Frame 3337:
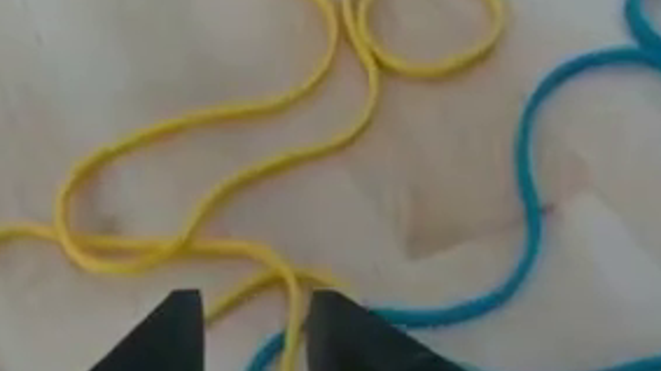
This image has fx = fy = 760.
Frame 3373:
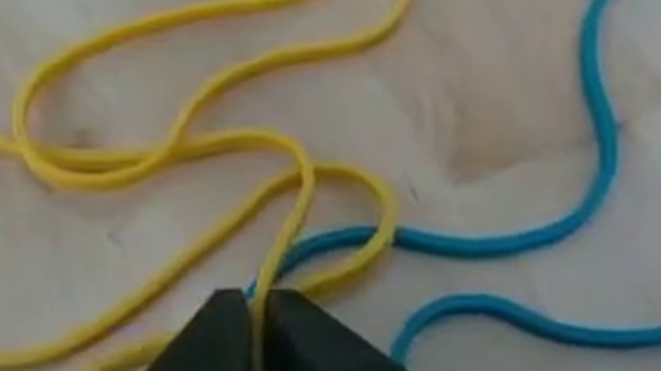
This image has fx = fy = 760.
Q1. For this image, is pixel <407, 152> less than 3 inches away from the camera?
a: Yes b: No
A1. b

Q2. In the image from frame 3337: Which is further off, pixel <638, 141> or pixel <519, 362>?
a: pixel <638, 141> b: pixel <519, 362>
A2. a

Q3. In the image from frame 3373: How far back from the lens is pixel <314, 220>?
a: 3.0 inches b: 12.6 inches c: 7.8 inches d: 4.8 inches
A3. d

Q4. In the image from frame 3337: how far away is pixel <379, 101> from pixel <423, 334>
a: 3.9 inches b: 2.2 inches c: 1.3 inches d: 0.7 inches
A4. b

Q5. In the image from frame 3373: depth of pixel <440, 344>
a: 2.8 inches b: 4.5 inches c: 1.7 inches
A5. b

